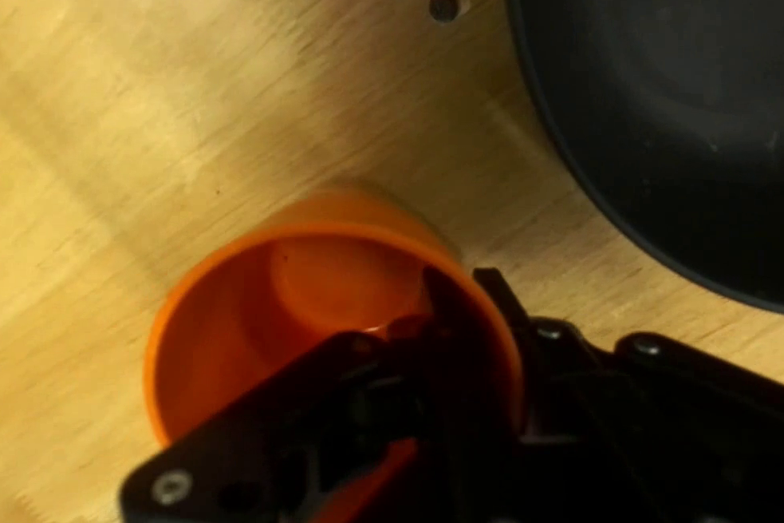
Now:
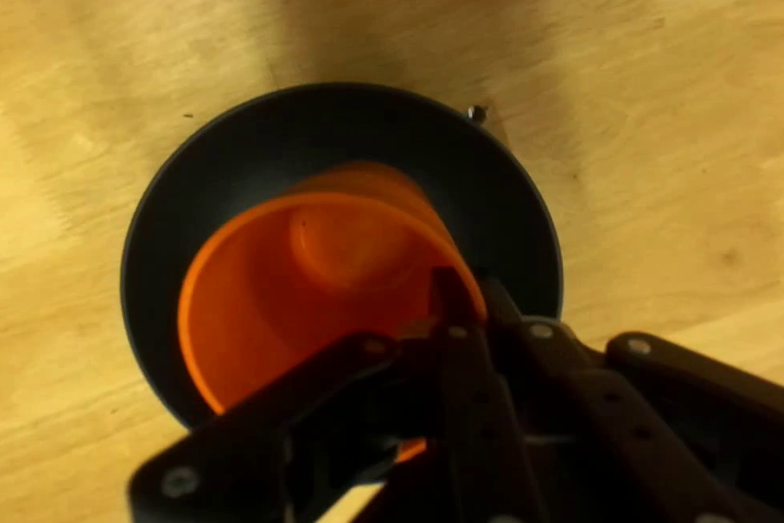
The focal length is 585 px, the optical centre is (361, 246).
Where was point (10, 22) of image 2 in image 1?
out of view
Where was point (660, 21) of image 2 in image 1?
out of view
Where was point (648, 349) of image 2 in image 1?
on the gripper
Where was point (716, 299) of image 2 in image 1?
out of view
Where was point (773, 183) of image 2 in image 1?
out of view
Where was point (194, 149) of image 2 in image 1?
moved
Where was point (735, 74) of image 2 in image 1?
out of view
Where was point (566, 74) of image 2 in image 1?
out of view
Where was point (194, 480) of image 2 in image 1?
on the gripper
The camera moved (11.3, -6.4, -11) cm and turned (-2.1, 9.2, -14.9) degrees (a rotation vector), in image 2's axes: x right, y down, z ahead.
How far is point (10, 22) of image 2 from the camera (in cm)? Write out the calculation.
In image 1: out of view, so can't triangulate
Depth by eye ≈ 25.5 cm
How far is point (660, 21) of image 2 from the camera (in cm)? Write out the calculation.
In image 1: out of view, so can't triangulate
Depth by eye ≈ 26.1 cm
